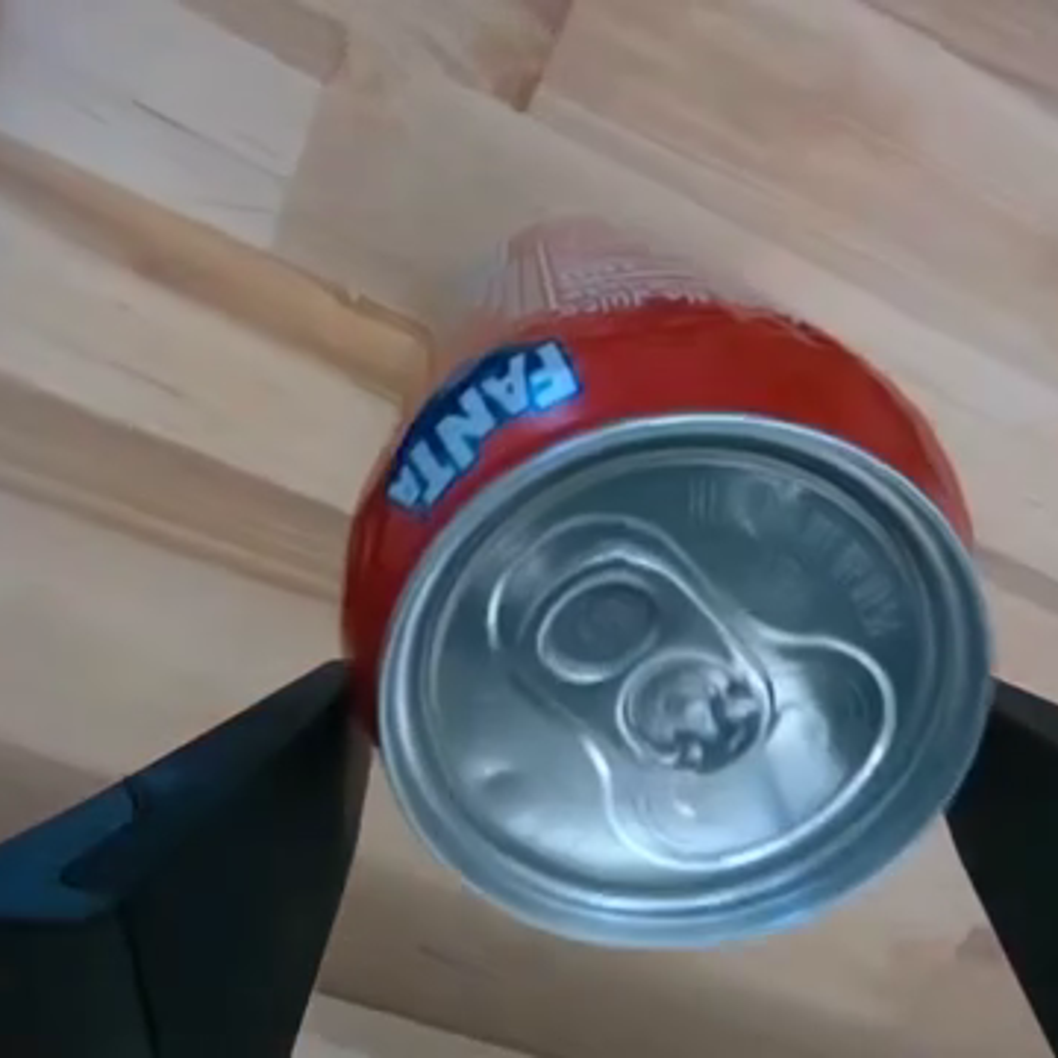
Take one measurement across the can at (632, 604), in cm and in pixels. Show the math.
Physical span ≈ 6.0 cm
Opposite edges: (376, 474), (962, 773)
Span in pixels = sqrt((962 - 376)^2 + (773 - 474)^2) = 658 px
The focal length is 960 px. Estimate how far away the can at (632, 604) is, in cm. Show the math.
Depth = focal length * physical span / span in pixels = 960 * 6.0 / 658 = 8.8 cm
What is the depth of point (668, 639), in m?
0.082
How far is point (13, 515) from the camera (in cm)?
20.1
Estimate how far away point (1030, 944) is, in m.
0.087
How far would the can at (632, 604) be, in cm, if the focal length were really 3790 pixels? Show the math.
Depth = focal length * physical span / span in pixels = 3790 * 6.0 / 658 = 34.6 cm
